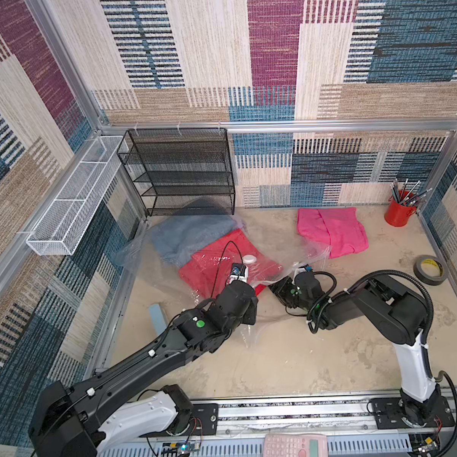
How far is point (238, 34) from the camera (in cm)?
75.9
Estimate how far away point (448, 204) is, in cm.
107.3
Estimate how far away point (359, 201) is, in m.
1.26
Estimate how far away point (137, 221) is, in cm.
124.0
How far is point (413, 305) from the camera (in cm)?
55.7
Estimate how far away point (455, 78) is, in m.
0.87
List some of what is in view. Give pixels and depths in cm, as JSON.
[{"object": "pink calculator", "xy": [276, 445], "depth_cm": 70.2}, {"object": "blue denim jeans", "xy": [177, 237], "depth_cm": 105.0}, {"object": "grey tape roll", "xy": [430, 266], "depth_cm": 103.4}, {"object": "black mesh shelf rack", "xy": [174, 171], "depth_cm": 111.5}, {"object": "white wire mesh basket", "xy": [63, 226], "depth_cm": 72.4}, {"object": "red pen holder cup", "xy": [402, 205], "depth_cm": 107.3}]
